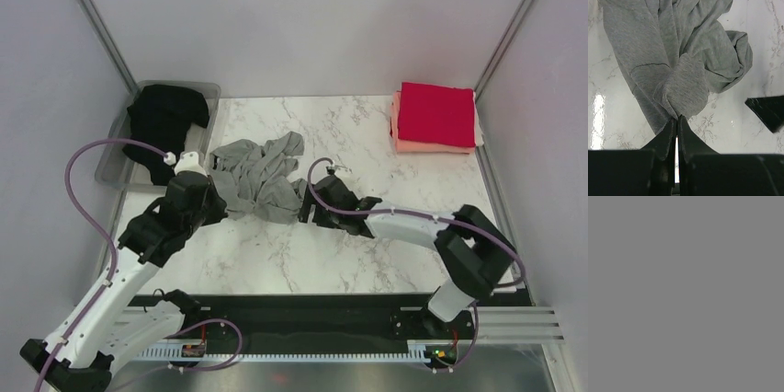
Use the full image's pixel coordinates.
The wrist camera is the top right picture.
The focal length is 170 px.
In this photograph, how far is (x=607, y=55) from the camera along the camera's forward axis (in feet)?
1.04

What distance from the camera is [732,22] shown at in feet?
1.33

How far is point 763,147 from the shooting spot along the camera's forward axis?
0.43 meters

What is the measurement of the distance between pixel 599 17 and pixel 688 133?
0.32 metres

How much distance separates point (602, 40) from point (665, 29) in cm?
12.3

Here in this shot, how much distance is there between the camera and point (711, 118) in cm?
38.6

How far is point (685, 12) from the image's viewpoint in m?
0.34

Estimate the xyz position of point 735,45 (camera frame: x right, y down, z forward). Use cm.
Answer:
(10.6, -11.4, 37.0)

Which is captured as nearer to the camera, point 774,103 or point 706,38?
point 774,103

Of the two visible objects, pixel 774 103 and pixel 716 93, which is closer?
pixel 774 103

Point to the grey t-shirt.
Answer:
(676, 59)

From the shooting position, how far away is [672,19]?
1.004 ft

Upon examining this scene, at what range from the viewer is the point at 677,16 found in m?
0.32

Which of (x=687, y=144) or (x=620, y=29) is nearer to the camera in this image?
(x=687, y=144)

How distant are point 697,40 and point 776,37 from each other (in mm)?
245

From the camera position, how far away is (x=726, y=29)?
1.316 feet

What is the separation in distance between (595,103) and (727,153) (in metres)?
0.30

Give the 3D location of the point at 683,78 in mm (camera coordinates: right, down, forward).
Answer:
(-3, -19, 162)
